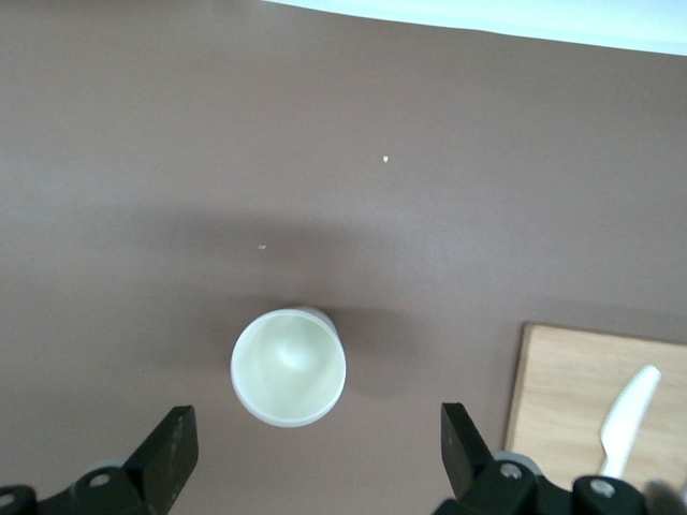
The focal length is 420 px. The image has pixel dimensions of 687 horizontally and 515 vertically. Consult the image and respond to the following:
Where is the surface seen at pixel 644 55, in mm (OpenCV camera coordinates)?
(244, -167, 336)

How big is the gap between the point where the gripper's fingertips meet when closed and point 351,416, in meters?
0.21

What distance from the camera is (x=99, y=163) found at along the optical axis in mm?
356

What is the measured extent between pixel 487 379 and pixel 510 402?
2.8cm

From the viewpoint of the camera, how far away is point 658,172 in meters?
0.34

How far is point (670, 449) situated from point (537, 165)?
9.96 inches

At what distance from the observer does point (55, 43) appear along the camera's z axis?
0.35 metres

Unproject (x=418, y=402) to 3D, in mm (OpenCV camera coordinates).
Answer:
(61, 122, 353)

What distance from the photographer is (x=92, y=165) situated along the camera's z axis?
357 mm

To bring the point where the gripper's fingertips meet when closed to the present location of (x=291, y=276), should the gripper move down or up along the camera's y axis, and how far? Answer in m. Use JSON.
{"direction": "up", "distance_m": 0.045}

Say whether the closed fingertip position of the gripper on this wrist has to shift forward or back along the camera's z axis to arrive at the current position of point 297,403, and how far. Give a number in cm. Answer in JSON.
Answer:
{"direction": "forward", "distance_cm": 12.7}

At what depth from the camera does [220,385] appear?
0.36m

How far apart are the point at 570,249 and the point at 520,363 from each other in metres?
0.10

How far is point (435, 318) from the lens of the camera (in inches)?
13.77

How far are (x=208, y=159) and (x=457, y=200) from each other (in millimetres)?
213

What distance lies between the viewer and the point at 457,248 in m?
0.35

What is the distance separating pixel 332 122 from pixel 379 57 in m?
0.07

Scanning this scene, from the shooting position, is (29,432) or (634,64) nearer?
(634,64)

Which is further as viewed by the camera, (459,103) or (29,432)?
(29,432)

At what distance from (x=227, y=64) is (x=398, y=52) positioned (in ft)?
0.48

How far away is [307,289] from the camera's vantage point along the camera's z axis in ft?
1.16

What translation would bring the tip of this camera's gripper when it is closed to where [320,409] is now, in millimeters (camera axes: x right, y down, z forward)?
(-6, 40, 111)

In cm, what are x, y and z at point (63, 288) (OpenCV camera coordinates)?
(-24.8, 2.5, 36.1)

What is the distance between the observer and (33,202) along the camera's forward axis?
0.36 m
